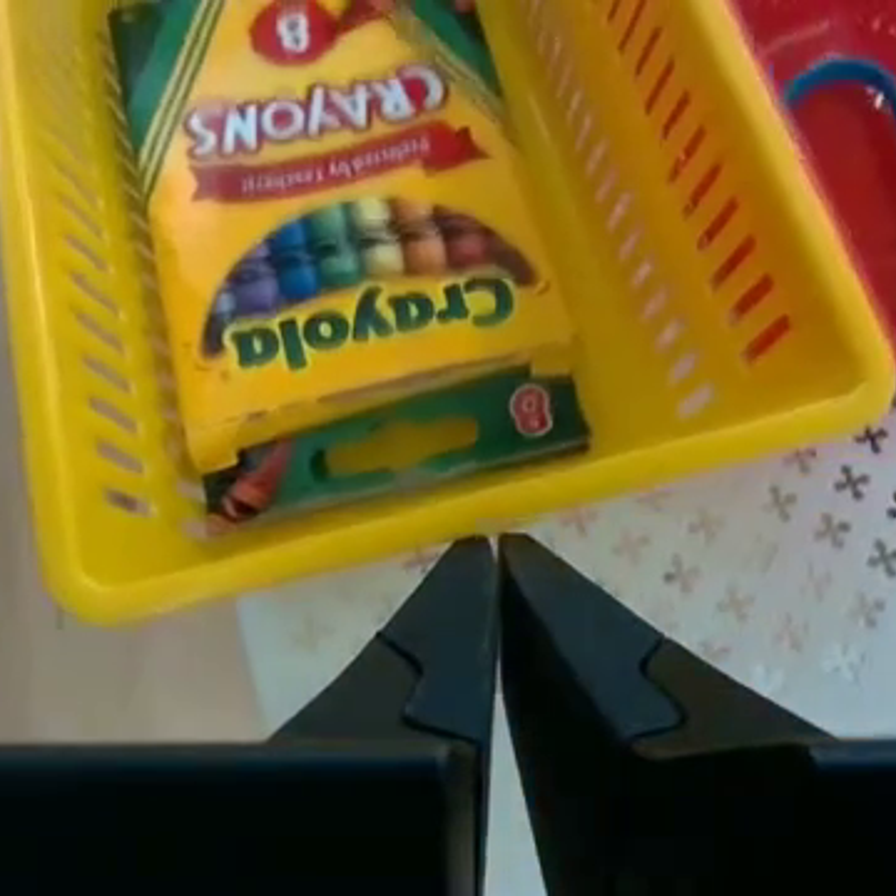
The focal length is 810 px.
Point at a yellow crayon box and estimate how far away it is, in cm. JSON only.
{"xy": [362, 287], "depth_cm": 14.4}
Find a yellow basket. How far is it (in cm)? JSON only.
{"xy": [737, 364], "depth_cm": 13.0}
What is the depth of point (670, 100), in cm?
13.4
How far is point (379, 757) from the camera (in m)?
0.04
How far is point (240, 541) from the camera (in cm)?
13.7
